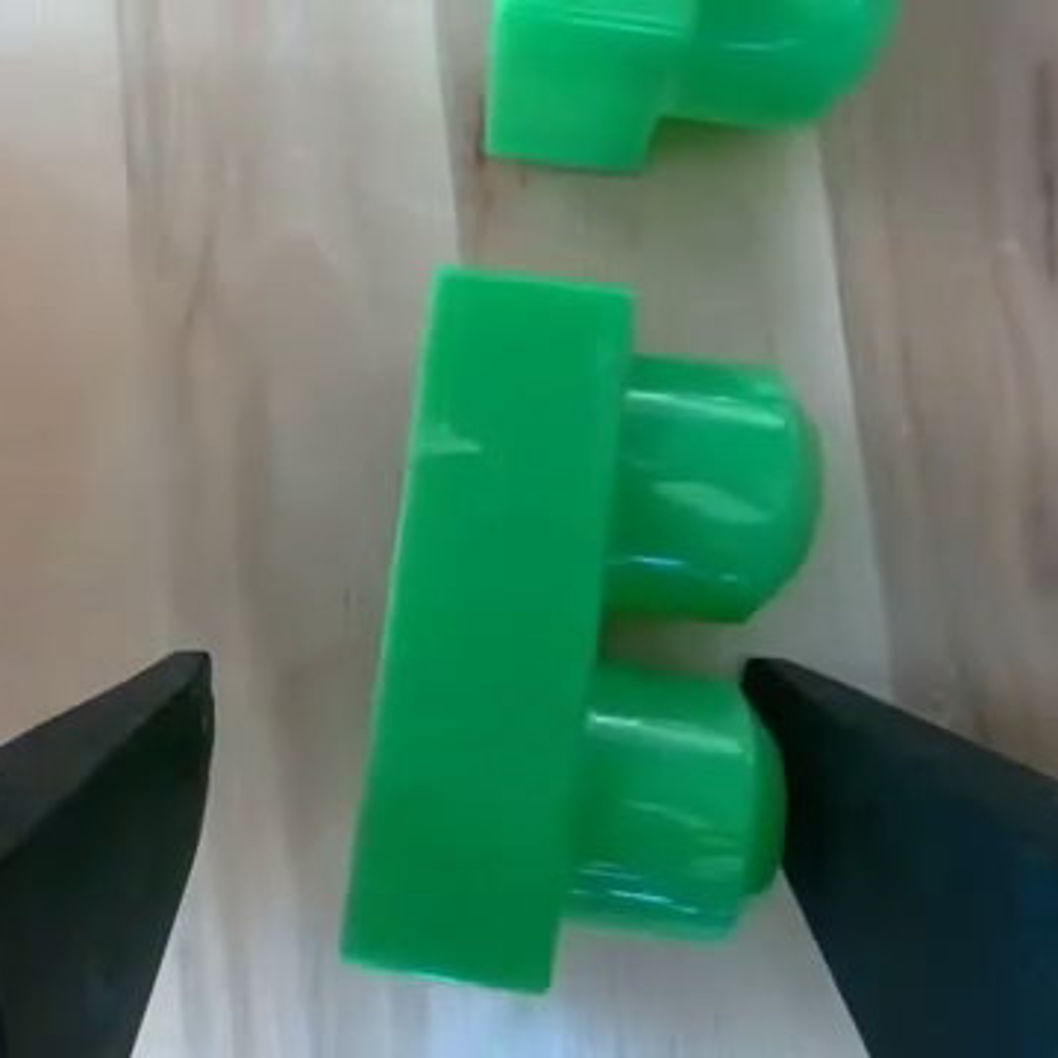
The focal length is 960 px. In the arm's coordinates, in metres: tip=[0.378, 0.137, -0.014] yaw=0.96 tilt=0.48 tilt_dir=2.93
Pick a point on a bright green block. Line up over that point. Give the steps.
Bright green block: pixel (542, 747)
Spot straight below the gripper: (504, 704)
Gap right in the picture ≈ 0.007 m
Gap up in the picture ≈ -0.001 m
Picture right, in the arm's axes = (cos(yaw), sin(yaw)) = (cos(0.96), sin(0.96)) = (0.574, 0.819)
Picture up, in the arm's axes = (-sin(yaw), cos(yaw)) = (-0.819, 0.574)
Move = gap right × picture right + gap up × picture up = 0.007 × (0.574, 0.819) + (-0.001) × (-0.819, 0.574) = (0.005, 0.005) m
New position = tip + move = (0.378, 0.137) + (0.005, 0.005) = (0.383, 0.142) m
Length of the move = √(0.005² + 0.005²) = 0.007 m
Lined up to begin with (within 0.02 m)? 0.007 < 0.02, so yes
